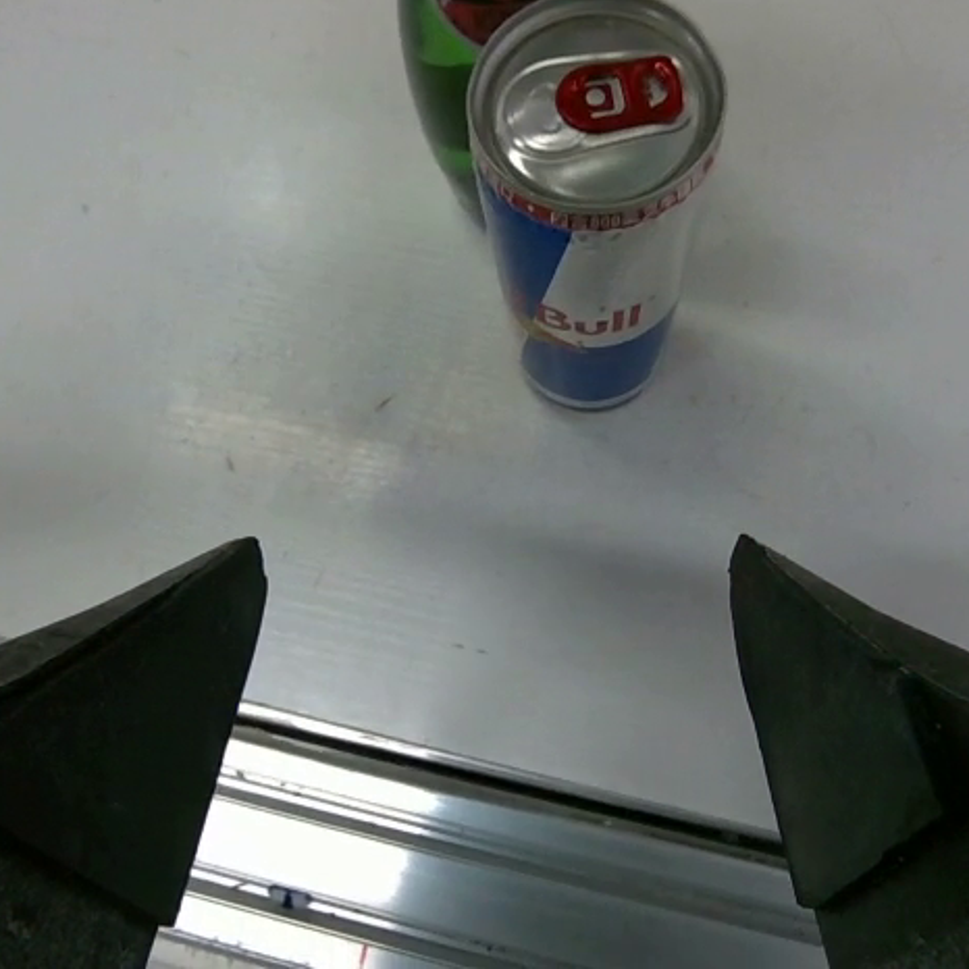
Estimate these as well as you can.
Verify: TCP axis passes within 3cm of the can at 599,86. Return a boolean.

false

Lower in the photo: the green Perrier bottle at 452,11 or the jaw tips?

the jaw tips

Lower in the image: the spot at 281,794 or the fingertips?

the spot at 281,794

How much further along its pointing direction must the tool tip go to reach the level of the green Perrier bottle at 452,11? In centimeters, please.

approx. 13cm

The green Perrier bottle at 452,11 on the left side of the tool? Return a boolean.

true

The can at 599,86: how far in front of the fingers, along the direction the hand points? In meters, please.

approx. 0.08m

